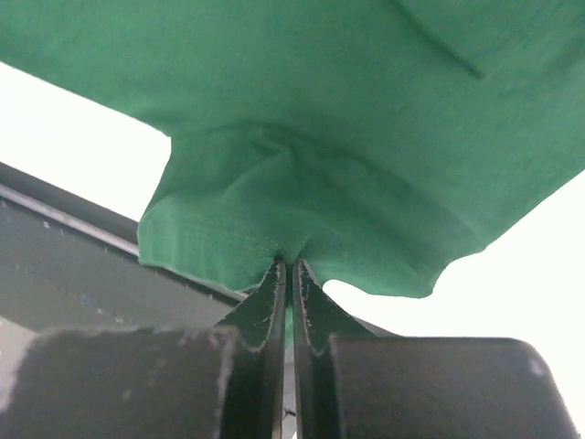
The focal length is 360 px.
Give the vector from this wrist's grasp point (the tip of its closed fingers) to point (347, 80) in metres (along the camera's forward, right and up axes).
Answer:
(0.053, 0.034, 0.099)

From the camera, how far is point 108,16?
20.1 centimetres

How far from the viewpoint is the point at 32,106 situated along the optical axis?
25.8 cm

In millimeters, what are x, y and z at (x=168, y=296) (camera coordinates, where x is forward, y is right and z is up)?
(302, -103, -61)

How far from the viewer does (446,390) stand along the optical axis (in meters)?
0.030

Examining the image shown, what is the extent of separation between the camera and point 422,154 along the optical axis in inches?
8.47

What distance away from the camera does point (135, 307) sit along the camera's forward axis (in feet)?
1.025

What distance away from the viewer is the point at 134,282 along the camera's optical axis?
30.3 cm

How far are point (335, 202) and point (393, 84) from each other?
7.4cm

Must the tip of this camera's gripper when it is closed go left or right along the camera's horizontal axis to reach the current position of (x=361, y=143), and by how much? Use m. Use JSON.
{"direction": "right", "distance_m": 0.045}

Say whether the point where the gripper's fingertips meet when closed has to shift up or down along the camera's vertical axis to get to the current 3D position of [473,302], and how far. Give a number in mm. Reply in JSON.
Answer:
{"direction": "down", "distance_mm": 41}

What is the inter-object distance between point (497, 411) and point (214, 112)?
0.217 meters

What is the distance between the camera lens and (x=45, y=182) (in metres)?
0.282

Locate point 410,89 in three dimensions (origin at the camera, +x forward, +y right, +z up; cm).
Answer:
(19.9, 6.8, 7.6)

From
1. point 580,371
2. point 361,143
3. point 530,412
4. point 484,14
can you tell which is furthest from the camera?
point 580,371

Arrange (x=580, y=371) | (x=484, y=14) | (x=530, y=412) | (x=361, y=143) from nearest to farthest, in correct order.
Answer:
(x=530, y=412)
(x=484, y=14)
(x=361, y=143)
(x=580, y=371)

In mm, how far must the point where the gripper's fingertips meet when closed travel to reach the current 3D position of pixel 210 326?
185

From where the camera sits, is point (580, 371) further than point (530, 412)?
Yes

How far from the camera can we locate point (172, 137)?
235mm

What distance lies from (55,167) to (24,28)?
9.9 centimetres

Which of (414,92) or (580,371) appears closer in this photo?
(414,92)

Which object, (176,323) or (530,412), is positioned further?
(176,323)

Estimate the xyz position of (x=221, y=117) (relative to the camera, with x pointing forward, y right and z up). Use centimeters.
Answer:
(22.0, -4.3, 6.6)

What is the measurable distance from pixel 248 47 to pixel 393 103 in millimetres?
88

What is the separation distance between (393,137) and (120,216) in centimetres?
21.4

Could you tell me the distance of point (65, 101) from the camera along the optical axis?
25.3 centimetres

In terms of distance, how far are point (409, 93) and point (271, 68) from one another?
79 mm
